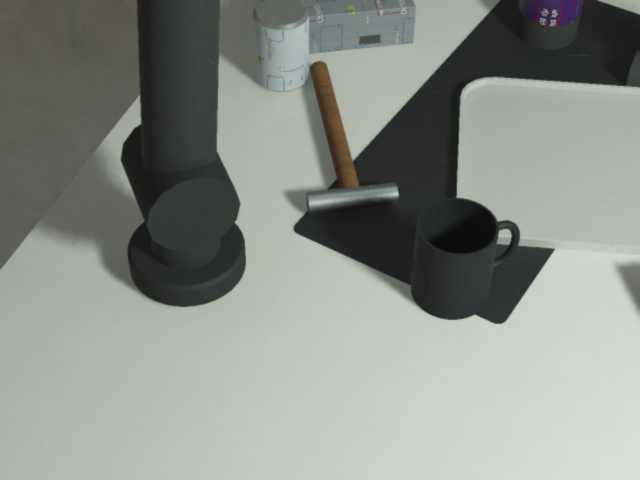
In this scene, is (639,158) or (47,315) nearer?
(47,315)

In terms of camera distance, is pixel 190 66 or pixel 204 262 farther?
pixel 204 262

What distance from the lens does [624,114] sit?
5.215 ft

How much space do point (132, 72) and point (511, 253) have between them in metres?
1.686

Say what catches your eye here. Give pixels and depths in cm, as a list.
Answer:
- hammer [342, 158]: 149.0 cm

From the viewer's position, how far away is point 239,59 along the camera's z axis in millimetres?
1674

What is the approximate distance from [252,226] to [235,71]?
0.307m

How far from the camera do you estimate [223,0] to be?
1.775 metres

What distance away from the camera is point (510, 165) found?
151.7cm

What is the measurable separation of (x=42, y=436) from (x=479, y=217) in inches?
20.73

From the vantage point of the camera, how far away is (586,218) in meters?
1.450

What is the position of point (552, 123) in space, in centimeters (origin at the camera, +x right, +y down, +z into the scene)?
(30.7, -15.4, 157.6)

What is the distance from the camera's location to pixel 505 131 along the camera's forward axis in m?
1.563

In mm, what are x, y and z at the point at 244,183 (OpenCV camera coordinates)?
(-95, -71, 1496)

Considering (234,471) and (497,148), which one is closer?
(234,471)

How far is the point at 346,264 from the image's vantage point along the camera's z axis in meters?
1.399

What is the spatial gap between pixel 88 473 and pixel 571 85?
84.1 centimetres

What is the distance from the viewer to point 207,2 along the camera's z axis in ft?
3.648
